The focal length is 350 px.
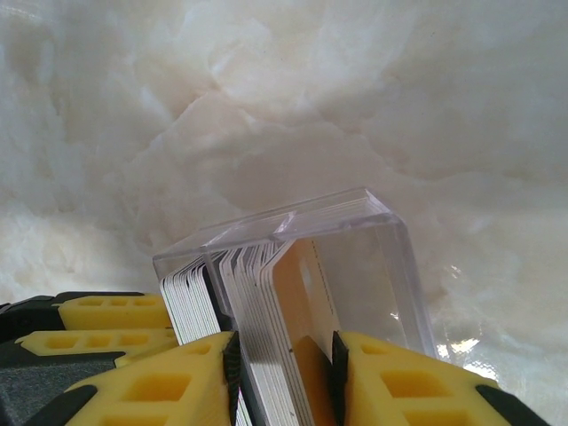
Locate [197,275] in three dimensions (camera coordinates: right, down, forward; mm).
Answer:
(-28, 19, 113)

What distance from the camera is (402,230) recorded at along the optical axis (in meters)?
0.135

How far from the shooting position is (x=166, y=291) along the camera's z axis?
0.120 metres

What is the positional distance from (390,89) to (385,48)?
0.047 feet

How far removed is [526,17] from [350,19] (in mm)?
55

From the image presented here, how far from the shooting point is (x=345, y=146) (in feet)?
0.452

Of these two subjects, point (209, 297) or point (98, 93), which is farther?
point (98, 93)

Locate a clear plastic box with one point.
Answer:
(355,240)

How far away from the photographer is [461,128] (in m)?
0.118

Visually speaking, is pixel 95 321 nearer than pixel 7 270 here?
Yes

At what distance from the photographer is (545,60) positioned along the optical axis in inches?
4.12

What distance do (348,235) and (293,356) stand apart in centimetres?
7.0

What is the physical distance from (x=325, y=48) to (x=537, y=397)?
0.151 m

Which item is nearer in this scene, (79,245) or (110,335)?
(110,335)

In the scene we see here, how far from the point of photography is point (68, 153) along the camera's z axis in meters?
0.217

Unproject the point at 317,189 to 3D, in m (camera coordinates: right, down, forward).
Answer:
(0.014, -0.012, 0.147)

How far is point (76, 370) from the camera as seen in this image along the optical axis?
0.108m

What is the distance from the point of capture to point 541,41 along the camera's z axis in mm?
104

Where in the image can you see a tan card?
(311, 293)
